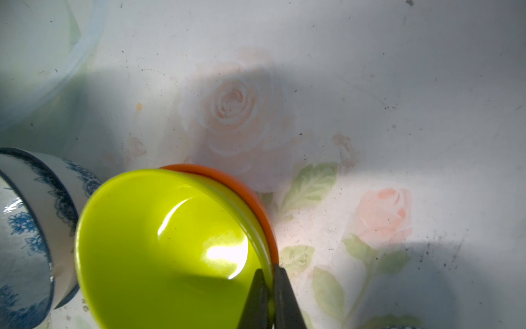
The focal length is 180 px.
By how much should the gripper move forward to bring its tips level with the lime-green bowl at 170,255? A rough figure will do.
About 0.03 m along the axis.
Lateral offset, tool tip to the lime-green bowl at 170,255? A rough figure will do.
0.07 m to the left or so.
